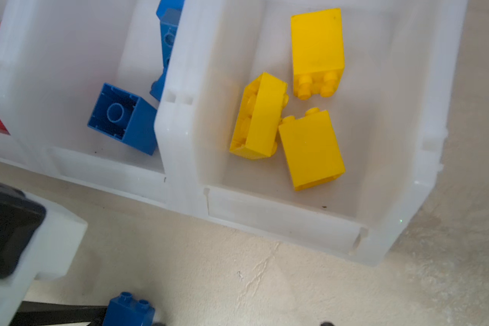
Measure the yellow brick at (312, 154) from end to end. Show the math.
True size ≈ 4.1 cm
Opposite edges: (302, 118), (321, 183)
Apparent size = √((321 − 302)² + (183 − 118)²) = 68 px
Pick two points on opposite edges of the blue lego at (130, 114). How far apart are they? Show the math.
True size ≈ 3.3 cm
Opposite edges: (118, 140), (139, 96)
Apparent size = √((139 − 118)² + (140 − 96)²) = 49 px
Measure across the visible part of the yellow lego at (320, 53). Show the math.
True size ≈ 3.2 cm
Opposite edges: (292, 56), (343, 52)
Apparent size = √((343 − 292)² + (56 − 52)²) = 51 px
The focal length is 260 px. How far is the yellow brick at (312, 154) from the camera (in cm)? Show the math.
Depth = focal length × true size / apparent size = 260 × 4.1 / 68 = 15.7 cm
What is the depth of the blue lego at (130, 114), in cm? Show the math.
Depth = focal length × true size / apparent size = 260 × 3.3 / 49 = 17.5 cm
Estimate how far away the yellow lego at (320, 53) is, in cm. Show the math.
Depth = focal length × true size / apparent size = 260 × 3.2 / 51 = 16.3 cm
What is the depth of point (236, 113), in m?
0.196
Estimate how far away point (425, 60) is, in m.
0.117
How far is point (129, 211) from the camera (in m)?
0.223
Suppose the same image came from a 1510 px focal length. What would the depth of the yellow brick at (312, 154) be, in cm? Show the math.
Depth = focal length × true size / apparent size = 1510 × 4.1 / 68 = 91.0 cm
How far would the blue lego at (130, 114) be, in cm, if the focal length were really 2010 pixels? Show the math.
Depth = focal length × true size / apparent size = 2010 × 3.3 / 49 = 135.4 cm
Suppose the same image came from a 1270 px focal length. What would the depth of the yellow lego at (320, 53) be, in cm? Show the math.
Depth = focal length × true size / apparent size = 1270 × 3.2 / 51 = 79.7 cm
